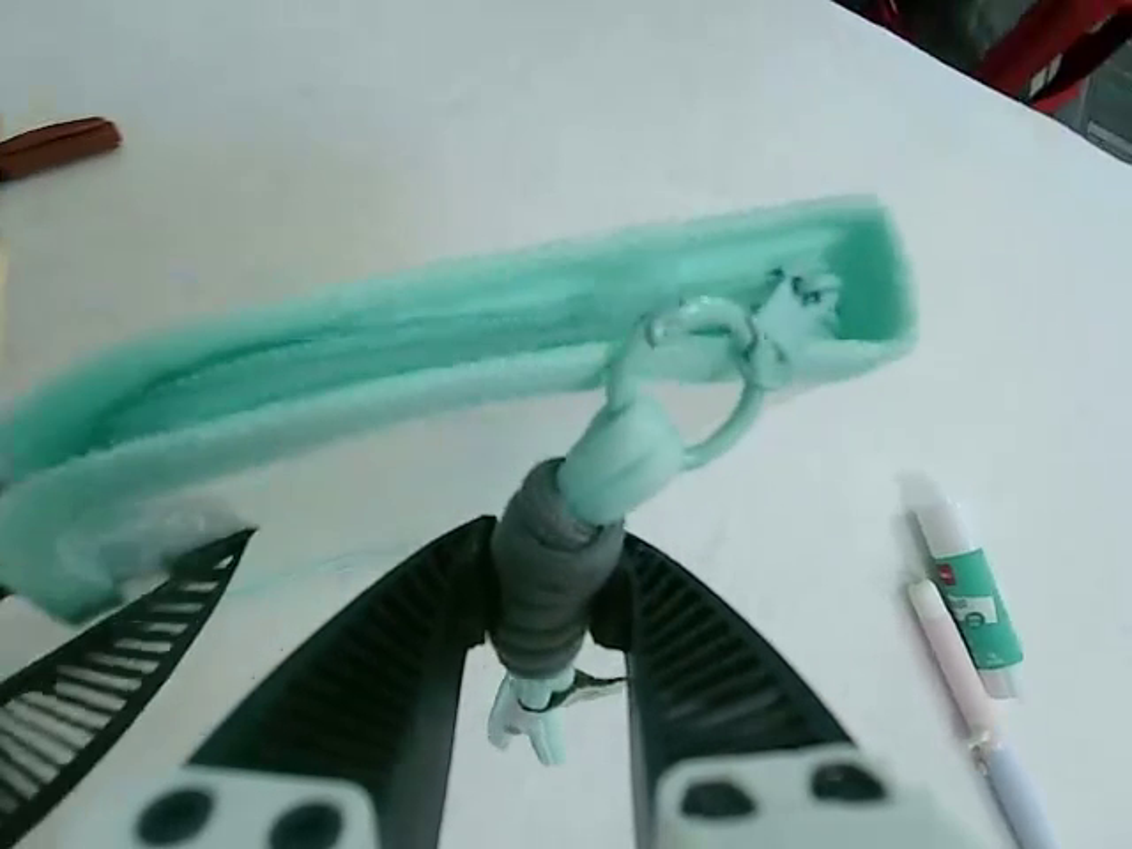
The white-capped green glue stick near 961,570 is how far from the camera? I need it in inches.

14

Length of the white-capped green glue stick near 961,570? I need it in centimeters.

10

